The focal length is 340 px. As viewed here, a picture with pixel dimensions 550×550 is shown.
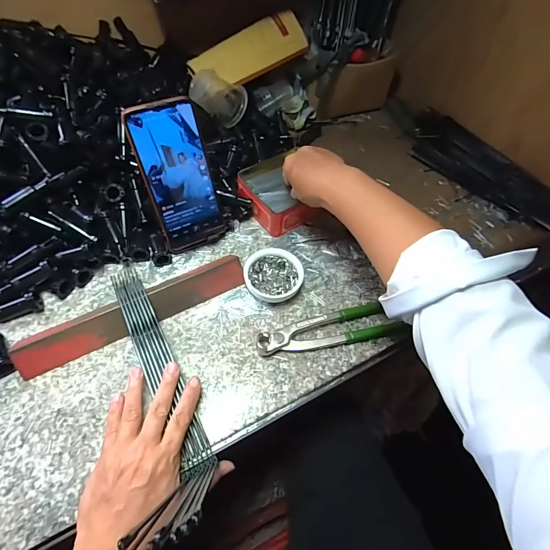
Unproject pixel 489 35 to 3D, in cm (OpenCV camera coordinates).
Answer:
(36.5, -40.8, 58.1)

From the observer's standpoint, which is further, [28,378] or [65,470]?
[28,378]

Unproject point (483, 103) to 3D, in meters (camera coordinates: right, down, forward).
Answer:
(0.387, -0.318, 0.634)

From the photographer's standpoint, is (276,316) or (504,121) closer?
(276,316)

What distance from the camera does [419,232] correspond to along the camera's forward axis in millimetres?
315

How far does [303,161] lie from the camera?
41.0cm

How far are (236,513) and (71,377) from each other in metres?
0.874

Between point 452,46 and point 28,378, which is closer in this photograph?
point 28,378

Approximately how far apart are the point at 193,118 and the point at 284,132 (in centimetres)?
28.6

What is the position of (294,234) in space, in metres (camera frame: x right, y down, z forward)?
(0.028, -0.058, 0.495)

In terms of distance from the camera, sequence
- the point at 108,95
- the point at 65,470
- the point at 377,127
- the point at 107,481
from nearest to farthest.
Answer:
the point at 107,481 < the point at 65,470 < the point at 108,95 < the point at 377,127

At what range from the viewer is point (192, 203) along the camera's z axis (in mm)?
427

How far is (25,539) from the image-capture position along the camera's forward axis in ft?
0.952

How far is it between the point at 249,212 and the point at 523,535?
426mm

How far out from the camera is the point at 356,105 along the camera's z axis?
72.1 centimetres

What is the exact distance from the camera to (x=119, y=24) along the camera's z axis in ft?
1.768

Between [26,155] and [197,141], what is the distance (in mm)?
224

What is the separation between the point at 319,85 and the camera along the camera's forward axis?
610 mm

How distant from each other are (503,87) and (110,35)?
0.665 metres

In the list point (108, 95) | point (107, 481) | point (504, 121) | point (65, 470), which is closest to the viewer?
point (107, 481)

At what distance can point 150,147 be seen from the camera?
14.82 inches

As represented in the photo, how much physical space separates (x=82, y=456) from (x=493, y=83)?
0.820 metres

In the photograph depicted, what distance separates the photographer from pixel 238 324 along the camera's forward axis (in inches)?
16.20
